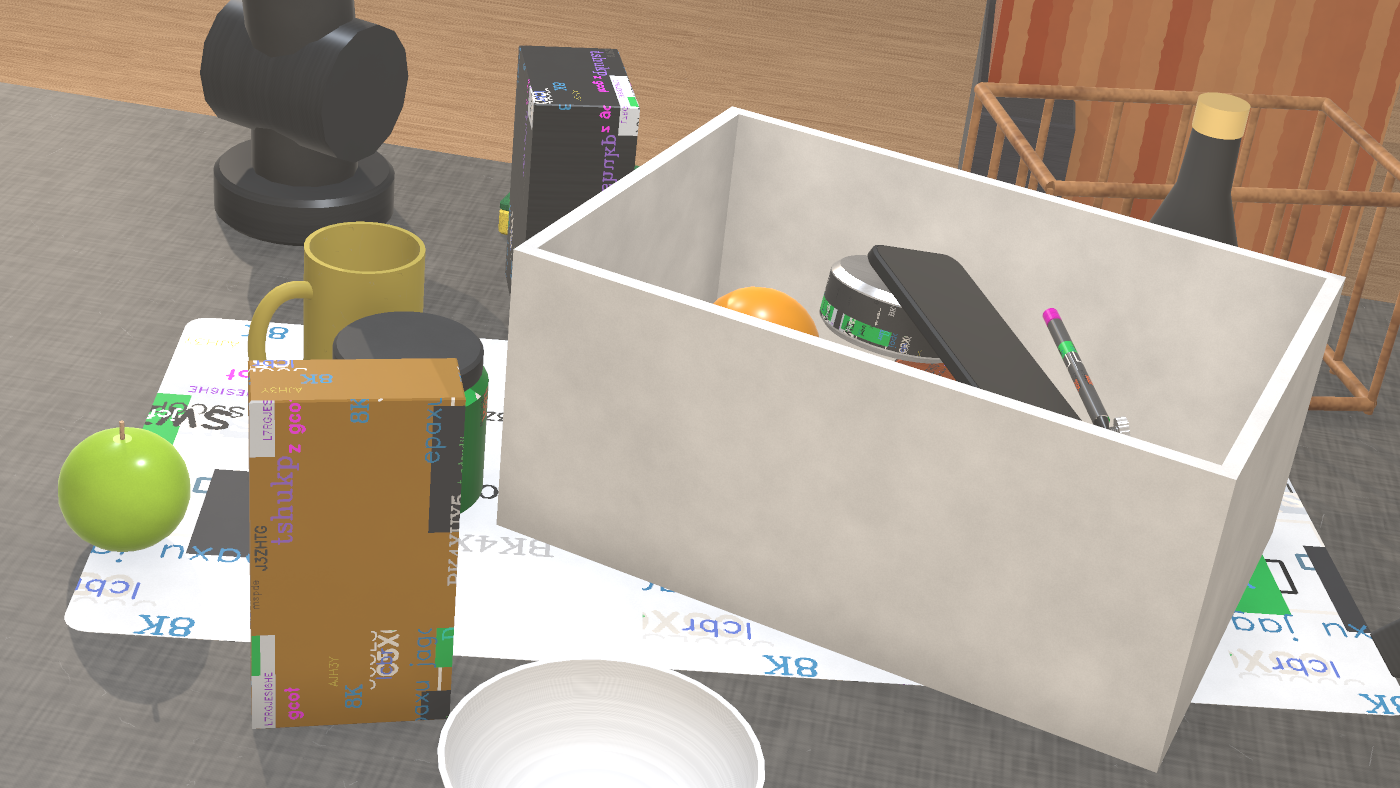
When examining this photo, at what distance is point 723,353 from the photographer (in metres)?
1.007

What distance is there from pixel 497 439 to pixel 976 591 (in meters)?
0.338

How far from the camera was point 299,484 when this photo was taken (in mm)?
889

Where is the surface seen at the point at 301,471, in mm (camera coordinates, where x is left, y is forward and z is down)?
(175, 885, 34)

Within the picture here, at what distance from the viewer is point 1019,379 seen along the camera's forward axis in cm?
106.3

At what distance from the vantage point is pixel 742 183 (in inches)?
49.48

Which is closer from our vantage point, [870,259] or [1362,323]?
[870,259]

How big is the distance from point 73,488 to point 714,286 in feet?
1.426

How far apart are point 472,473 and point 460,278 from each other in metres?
0.299

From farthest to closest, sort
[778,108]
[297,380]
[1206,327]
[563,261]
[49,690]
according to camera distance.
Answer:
[778,108] > [1206,327] > [563,261] > [49,690] > [297,380]

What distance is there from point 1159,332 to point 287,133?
23.81 inches

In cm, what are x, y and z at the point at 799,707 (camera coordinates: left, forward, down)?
(-5.0, 100.8, 15.7)

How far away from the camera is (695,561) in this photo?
3.506 feet

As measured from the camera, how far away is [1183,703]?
39.70 inches

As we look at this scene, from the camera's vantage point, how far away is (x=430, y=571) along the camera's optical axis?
0.926m

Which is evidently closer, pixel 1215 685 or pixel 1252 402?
pixel 1215 685

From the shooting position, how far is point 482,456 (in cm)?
112.4
